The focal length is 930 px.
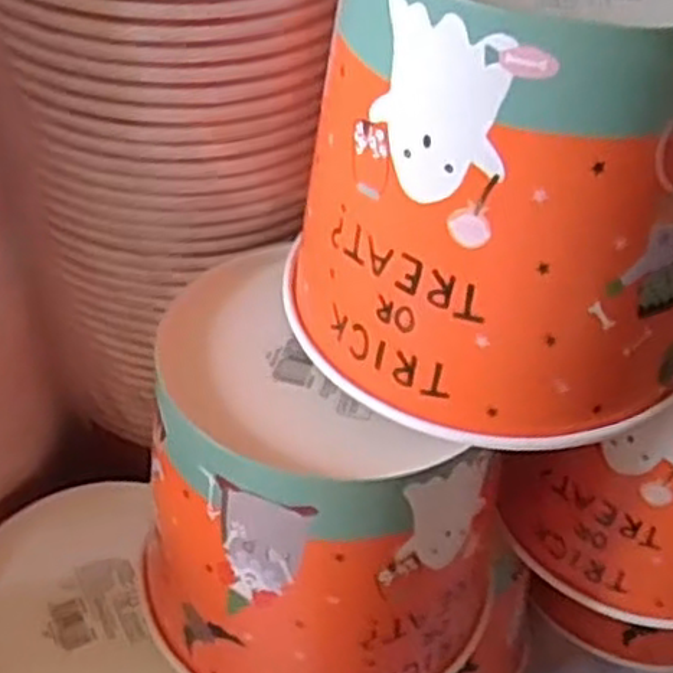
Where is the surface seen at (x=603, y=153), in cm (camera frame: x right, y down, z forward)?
(7.1, -4.8, 24.8)

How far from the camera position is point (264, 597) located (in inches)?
12.99

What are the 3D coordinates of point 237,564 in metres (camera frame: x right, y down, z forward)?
(-0.035, 0.081, 0.326)

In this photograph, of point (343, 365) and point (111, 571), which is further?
point (111, 571)

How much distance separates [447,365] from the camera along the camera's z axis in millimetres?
295

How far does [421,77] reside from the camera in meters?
0.254

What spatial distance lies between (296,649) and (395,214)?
17.1cm

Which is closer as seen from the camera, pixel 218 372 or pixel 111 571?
pixel 218 372

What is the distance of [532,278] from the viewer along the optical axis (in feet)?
0.889

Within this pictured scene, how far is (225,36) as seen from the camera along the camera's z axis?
1.090ft

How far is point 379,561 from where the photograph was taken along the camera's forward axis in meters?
0.318

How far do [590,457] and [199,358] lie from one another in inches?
6.72

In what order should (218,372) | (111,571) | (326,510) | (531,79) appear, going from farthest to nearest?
(111,571) → (218,372) → (326,510) → (531,79)

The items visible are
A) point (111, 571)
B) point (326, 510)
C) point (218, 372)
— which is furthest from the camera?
point (111, 571)

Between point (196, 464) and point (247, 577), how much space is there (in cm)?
4.7

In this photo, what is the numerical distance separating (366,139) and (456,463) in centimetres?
10.9

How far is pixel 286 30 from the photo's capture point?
0.335 m

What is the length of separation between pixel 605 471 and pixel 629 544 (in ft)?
0.120

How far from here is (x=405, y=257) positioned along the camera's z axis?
283 millimetres

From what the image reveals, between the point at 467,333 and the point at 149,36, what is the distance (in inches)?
6.06

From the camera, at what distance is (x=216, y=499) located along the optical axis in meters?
0.315

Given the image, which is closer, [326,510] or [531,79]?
[531,79]

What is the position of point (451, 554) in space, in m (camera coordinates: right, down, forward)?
(0.042, 0.080, 0.334)
